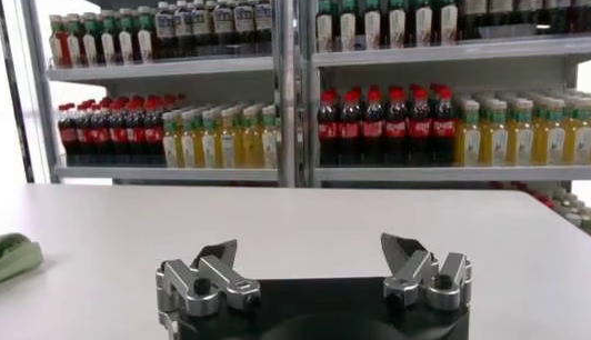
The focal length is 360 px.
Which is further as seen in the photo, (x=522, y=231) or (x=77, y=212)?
(x=77, y=212)

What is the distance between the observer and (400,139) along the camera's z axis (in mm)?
1098

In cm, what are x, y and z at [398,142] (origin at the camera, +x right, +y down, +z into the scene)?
(31.3, -8.3, 110.1)

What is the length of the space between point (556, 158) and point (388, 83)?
59.7 centimetres

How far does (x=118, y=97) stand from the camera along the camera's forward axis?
1508 mm

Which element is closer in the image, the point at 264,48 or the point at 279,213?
the point at 279,213

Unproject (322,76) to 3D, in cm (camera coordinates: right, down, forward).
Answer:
(9.9, -34.2, 131.6)

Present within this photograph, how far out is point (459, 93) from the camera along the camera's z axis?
1310mm

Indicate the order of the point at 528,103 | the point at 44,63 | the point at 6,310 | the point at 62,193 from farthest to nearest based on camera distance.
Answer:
the point at 44,63
the point at 528,103
the point at 62,193
the point at 6,310

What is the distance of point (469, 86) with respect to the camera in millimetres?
1316

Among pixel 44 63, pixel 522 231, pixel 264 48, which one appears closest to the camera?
pixel 522 231

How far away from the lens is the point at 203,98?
60.13 inches

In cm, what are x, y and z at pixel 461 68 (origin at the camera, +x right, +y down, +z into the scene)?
(60.4, -37.0, 130.0)

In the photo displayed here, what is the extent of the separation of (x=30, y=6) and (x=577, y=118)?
8.166 feet

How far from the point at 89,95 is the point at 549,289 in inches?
81.58

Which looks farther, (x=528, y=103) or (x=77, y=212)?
(x=528, y=103)

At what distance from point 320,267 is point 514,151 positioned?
873mm

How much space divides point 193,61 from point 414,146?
2.461ft

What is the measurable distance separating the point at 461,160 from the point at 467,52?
0.309 metres

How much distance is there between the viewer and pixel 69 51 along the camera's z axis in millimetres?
1309

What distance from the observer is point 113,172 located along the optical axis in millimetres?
1309

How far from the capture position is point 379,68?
4.369ft

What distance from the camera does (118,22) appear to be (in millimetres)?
1256
